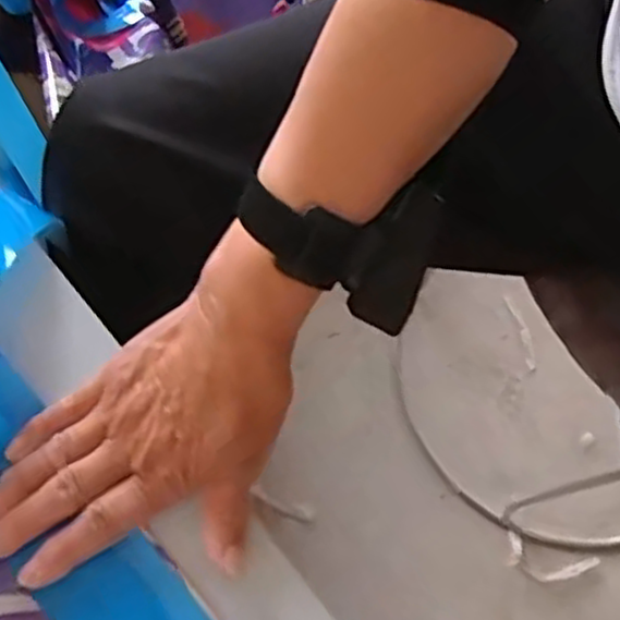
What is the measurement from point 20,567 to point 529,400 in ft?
2.001

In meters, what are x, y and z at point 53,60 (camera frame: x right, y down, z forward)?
(-0.270, -0.261, 0.785)

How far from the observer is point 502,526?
840 mm

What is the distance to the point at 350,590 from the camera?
801mm

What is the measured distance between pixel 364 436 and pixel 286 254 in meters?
0.502

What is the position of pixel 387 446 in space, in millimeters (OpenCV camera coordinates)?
(73, 129, 839)

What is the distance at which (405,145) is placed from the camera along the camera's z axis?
344mm

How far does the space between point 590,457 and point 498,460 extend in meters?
0.091

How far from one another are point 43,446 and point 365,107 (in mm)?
226

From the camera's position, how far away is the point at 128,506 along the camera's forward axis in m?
0.387

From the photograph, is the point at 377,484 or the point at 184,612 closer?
the point at 184,612

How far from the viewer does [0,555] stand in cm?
39.1

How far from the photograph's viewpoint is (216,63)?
0.434 metres

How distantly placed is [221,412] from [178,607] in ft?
0.301

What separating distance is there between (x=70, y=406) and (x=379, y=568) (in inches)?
19.12

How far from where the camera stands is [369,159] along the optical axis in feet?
1.121

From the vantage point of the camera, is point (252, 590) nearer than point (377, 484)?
Yes

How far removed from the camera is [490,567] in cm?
82.7

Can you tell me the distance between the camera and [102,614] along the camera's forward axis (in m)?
0.389

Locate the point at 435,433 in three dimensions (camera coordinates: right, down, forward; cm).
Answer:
(12.3, 11.7, 85.4)
